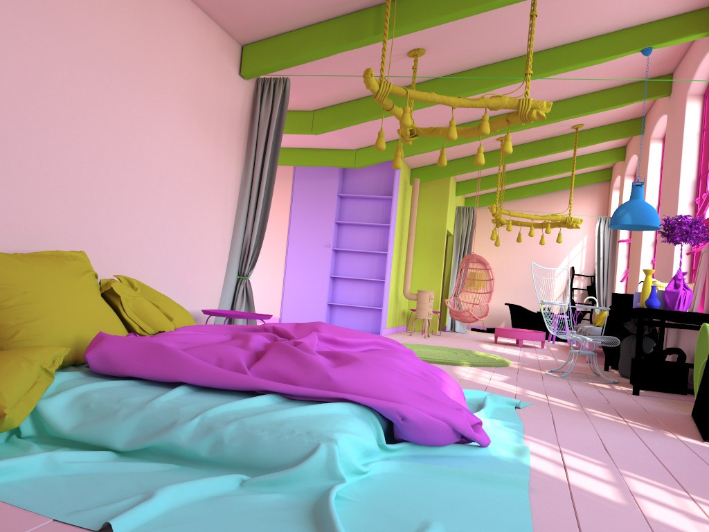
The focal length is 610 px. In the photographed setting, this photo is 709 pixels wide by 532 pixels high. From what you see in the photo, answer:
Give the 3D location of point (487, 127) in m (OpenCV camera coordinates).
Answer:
(1.14, -1.25, 5.28)

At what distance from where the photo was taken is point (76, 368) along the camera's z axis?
3023 millimetres

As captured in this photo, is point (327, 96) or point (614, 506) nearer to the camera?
point (614, 506)

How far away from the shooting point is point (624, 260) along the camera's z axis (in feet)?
40.3

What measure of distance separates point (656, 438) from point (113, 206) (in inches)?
151

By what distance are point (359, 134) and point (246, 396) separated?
6.76 m

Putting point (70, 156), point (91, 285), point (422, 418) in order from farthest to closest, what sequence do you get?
point (70, 156), point (91, 285), point (422, 418)

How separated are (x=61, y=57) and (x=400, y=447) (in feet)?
9.79

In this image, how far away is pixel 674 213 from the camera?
7710 mm

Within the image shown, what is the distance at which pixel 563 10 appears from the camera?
6.13 metres

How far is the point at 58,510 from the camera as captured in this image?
1841 millimetres

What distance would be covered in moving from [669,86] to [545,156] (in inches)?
149

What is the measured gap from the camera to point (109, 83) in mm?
4079

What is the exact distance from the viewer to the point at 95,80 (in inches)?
156

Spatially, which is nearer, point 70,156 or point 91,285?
point 91,285

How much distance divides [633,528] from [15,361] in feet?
8.05

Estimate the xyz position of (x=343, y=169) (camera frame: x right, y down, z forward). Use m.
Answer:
(-0.20, -1.82, 10.79)

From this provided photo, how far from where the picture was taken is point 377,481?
2405 millimetres

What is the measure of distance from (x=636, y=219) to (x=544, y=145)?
4.71m

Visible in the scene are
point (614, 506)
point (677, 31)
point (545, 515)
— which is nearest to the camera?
point (545, 515)

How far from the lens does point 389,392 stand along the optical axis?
8.97ft

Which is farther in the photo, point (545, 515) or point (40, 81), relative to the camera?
point (40, 81)

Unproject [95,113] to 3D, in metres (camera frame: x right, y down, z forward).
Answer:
(-1.68, -1.04, 3.98)
